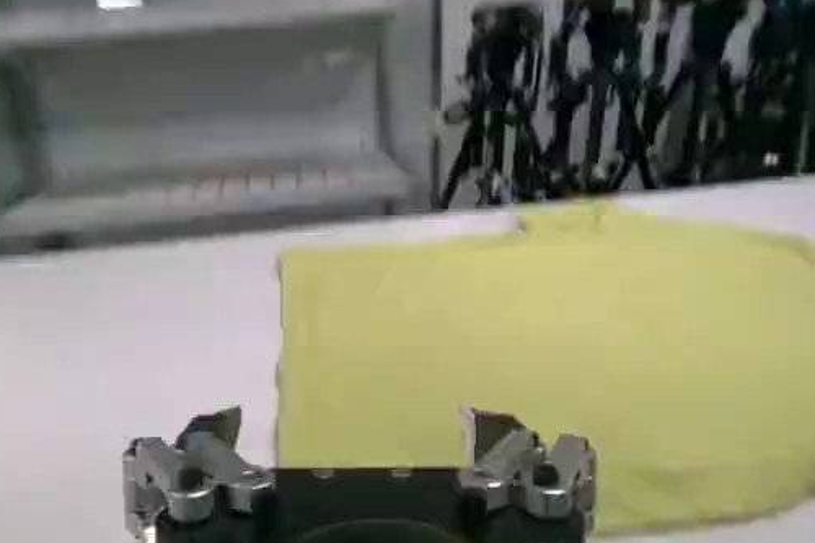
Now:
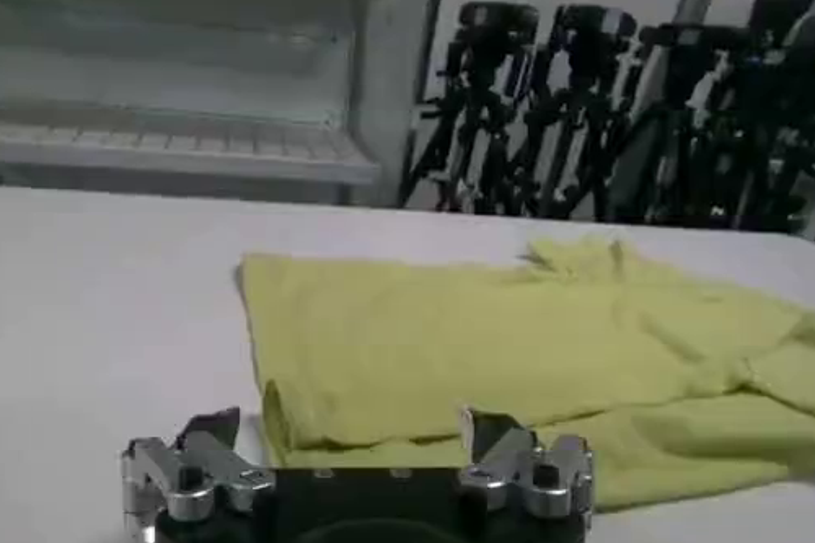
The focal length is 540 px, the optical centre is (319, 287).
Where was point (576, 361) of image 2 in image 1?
[569, 316]
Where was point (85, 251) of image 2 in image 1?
[163, 287]
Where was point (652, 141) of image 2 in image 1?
[691, 102]
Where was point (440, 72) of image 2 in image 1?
[462, 77]
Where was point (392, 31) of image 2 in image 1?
[405, 52]
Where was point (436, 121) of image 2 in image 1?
[464, 124]
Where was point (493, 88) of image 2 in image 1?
[512, 83]
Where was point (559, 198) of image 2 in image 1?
[601, 174]
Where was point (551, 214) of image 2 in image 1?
[591, 191]
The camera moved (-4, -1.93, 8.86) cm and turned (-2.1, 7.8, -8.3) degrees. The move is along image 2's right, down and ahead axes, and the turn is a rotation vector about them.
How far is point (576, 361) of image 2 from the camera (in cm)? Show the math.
Match in image 1: (569, 316)
Lens distortion: small
With the camera's turn undone = (569, 316) rotated by (2.1, -7.8, 8.3) degrees = (479, 324)
Parallax in x = 479 - 576 = -97 px
Pixels from centre = 479 - 319 = 160 px
Depth = (focal length × move right - pixels from centre × move ahead) / parallax = (540 × (-4) - 160 × 8.86) / (-97) = (-2160 - 1417.6) / (-97) = -3577.6 / (-97) = 36.9 cm
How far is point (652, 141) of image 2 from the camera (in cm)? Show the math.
Match in image 1: (691, 102)
Lens distortion: small
With the camera's turn undone = (691, 102) rotated by (2.1, -7.8, 8.3) degrees = (617, 143)
Parallax in x = 617 - 652 = -35 px
Pixels from centre = 617 - 319 = 298 px
Depth = (focal length × move right - pixels from centre × move ahead) / parallax = (540 × (-4) - 298 × 8.86) / (-35) = (-2160 - 2640.28) / (-35) = -4800.28 / (-35) = 137.2 cm
